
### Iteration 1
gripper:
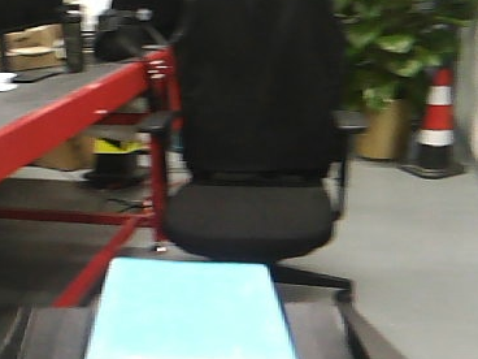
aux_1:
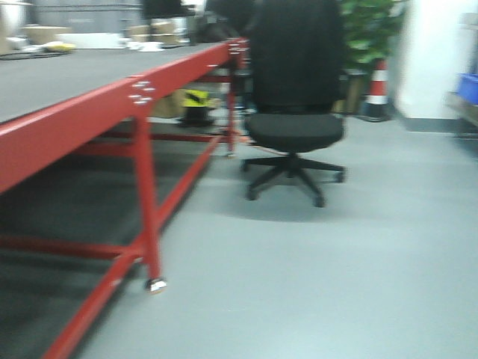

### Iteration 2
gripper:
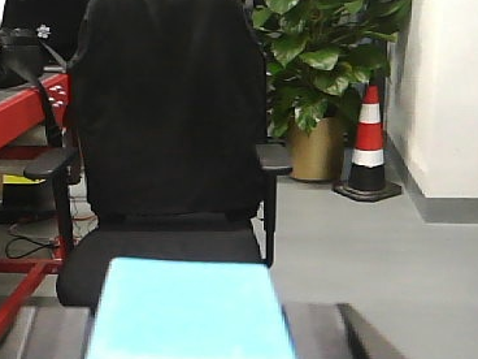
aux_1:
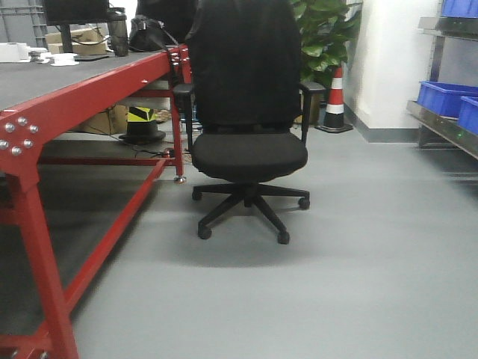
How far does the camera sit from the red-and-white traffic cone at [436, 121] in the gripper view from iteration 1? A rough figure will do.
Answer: 10 ft
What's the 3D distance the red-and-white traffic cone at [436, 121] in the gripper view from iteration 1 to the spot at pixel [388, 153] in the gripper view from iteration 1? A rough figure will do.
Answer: 1 ft
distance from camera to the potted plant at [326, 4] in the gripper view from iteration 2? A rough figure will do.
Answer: 9 ft
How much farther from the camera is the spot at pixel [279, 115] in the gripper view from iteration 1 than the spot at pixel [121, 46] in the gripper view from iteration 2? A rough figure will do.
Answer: 1 ft
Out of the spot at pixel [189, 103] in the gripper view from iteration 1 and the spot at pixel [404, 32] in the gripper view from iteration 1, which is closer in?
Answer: the spot at pixel [189, 103] in the gripper view from iteration 1
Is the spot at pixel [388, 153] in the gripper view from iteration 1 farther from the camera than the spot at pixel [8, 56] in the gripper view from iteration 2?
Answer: yes
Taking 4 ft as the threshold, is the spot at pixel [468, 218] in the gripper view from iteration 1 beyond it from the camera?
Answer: yes
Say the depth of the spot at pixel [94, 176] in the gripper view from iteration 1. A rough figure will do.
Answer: 10 ft
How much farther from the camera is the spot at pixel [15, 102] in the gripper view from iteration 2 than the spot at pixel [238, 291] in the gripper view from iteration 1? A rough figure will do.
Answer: 5 ft
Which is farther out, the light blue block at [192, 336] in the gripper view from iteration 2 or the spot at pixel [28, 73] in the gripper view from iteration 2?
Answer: the spot at pixel [28, 73] in the gripper view from iteration 2
